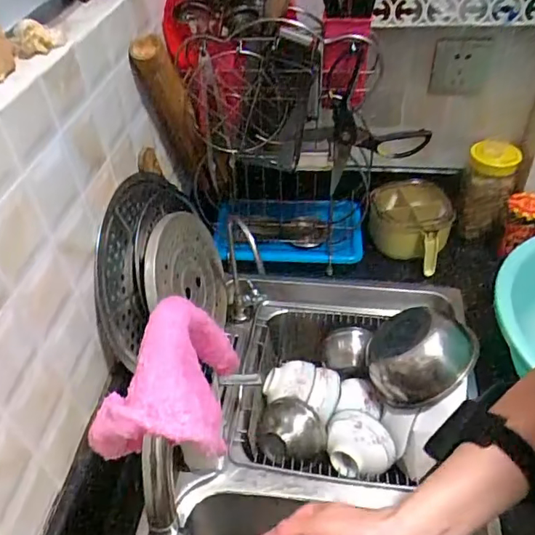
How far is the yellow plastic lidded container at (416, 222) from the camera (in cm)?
92.0
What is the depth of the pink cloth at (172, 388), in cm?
41.4
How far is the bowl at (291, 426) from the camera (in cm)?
76.3
